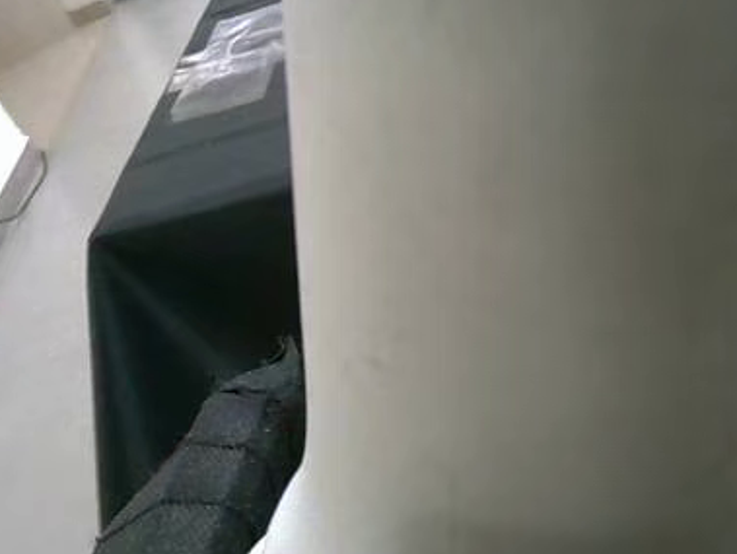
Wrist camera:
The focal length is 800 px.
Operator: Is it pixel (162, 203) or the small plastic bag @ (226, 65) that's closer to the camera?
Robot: Of the two, pixel (162, 203) and the small plastic bag @ (226, 65), the one nearest the camera is pixel (162, 203).
